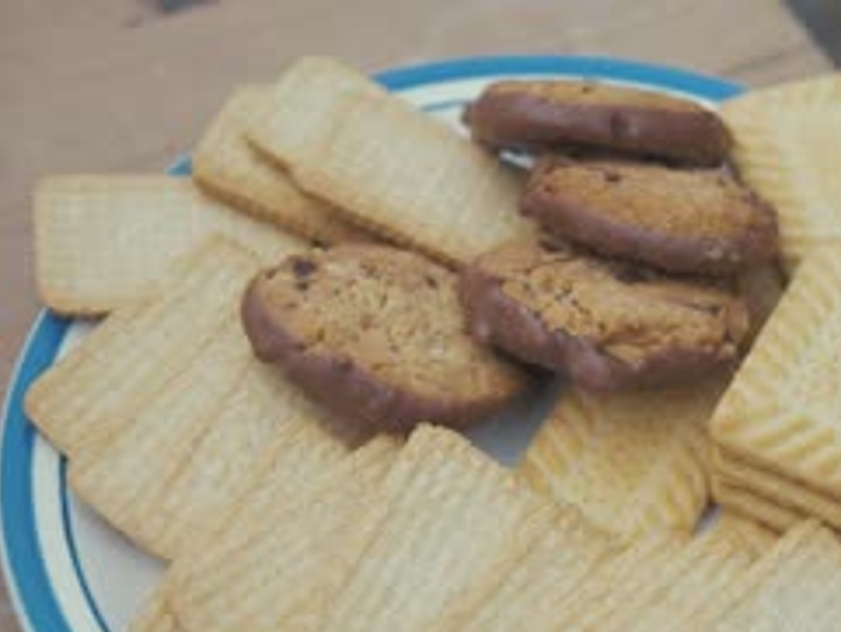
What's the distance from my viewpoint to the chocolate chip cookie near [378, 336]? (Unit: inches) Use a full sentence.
In this image, the depth of the chocolate chip cookie near [378, 336] is roughly 21.7 inches.
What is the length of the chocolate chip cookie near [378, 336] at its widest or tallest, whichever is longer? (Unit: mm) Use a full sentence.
A ruler laid along the chocolate chip cookie near [378, 336] would read about 60 millimetres.
